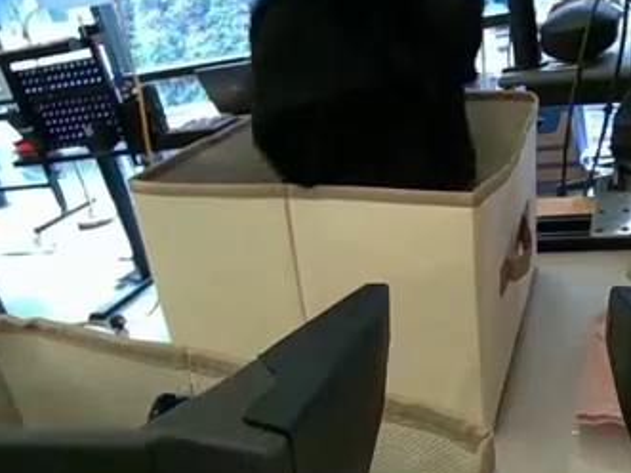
Please estimate how far the spot at pixel column 271, row 103 lies from the spot at pixel column 260, row 214. [feet] 0.3
Please estimate how far the spot at pixel column 94, row 134 lies from the spot at pixel column 44, row 58. [feet] 1.1
Please estimate how far the spot at pixel column 79, row 241 lies from the spot at pixel column 460, row 323. [feet] 12.4
What depth does the camera see the spot at pixel column 79, row 241 at, in feet? 12.9
How far is the spot at pixel column 44, row 58 from me, looking through this camera, in feet? 8.2
which of the spot at pixel column 44, row 61 and the spot at pixel column 260, row 214 does the camera see from farther away spot at pixel column 44, row 61
Would the spot at pixel column 271, row 103 be more than 2 feet from the camera in this shot? True or false? False
How much greater is the camera distance to the spot at pixel column 94, row 134 than to the spot at pixel column 460, row 323, in feet? 6.9
